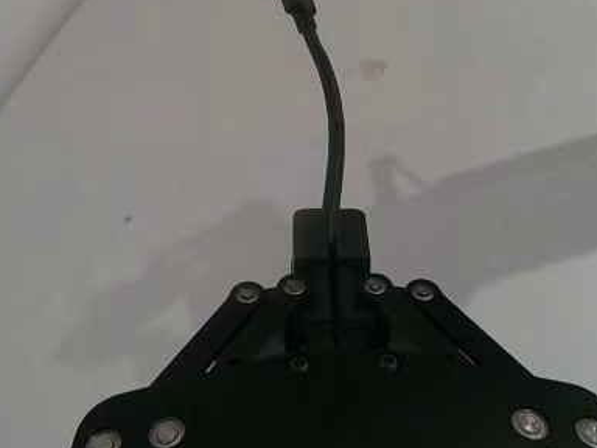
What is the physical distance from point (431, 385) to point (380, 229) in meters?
0.223

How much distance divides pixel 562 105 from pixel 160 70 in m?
0.289

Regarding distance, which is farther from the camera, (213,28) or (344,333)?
(213,28)

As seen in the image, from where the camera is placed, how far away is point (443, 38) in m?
0.412

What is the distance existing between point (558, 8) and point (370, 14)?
13.1 centimetres

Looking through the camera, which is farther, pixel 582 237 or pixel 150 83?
pixel 150 83

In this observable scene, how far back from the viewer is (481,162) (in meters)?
0.348

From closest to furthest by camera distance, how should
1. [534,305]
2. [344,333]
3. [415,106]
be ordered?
[344,333] < [534,305] < [415,106]

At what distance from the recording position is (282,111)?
0.408 m

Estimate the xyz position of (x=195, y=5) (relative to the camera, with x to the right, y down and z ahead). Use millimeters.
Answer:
(-87, -185, 508)

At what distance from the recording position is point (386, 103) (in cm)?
38.9

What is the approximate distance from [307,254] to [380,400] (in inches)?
2.33

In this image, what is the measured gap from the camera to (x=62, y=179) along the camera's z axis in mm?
420

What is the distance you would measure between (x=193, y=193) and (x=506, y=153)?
190 millimetres

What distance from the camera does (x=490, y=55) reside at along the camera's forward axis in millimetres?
393

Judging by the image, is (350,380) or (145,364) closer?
(350,380)

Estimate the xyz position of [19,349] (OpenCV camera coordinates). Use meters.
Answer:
(-0.157, 0.070, 0.350)

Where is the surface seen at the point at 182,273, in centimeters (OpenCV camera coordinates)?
(-6.6, 2.8, 35.3)

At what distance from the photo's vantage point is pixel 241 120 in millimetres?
413

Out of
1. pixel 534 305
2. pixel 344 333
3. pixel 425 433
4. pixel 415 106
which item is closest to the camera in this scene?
pixel 425 433

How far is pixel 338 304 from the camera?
0.158 m

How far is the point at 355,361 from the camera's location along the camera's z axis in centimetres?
12.4

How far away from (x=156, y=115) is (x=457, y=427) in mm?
370
